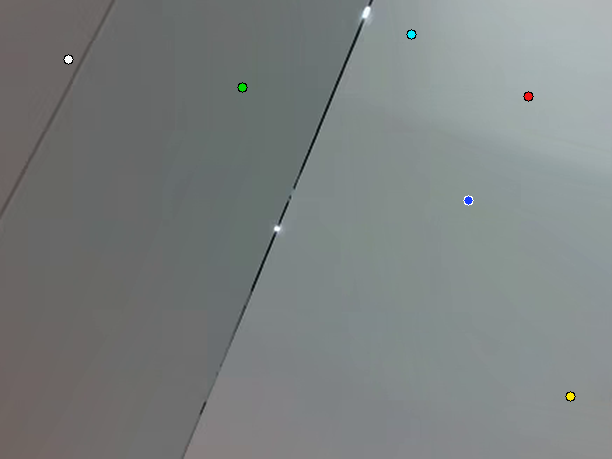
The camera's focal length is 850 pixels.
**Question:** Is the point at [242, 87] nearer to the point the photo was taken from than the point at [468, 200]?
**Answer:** yes

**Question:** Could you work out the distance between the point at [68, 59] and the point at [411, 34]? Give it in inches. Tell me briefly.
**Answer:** The distance is about 20.7 in.

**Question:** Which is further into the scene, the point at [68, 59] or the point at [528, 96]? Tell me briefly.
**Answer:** The point at [528, 96] lies farther out.

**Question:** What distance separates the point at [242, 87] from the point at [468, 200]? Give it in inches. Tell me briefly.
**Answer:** They're about 11.3 in apart.

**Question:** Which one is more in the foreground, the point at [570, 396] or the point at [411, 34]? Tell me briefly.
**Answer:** The point at [570, 396], by the look of it.

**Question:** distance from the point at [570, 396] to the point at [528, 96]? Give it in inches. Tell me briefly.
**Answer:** roughly 12.9 in

